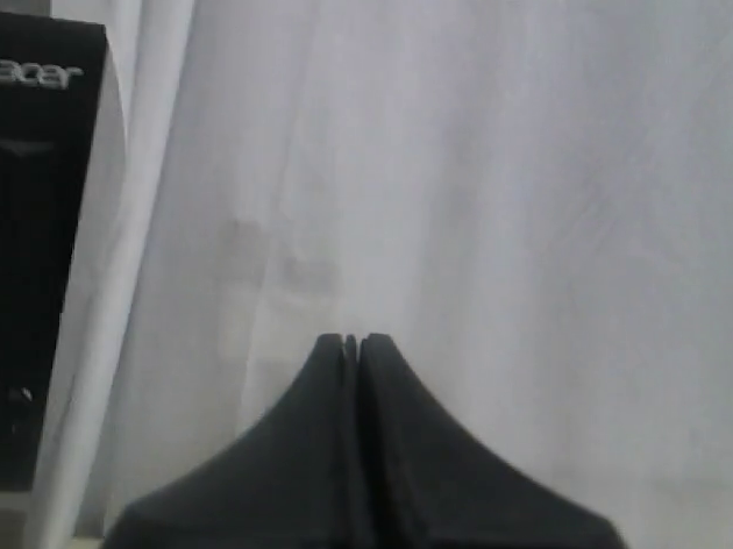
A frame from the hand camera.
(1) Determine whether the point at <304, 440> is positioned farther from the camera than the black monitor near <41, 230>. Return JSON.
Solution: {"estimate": false}
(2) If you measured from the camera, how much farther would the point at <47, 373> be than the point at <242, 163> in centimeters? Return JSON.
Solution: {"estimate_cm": 9.3}
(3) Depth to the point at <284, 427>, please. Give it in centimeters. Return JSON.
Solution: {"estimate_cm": 7.9}
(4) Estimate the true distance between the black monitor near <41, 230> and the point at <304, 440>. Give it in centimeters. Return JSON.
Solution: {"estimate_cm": 57.2}
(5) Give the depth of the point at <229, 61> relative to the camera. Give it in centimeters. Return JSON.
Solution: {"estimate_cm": 52.6}
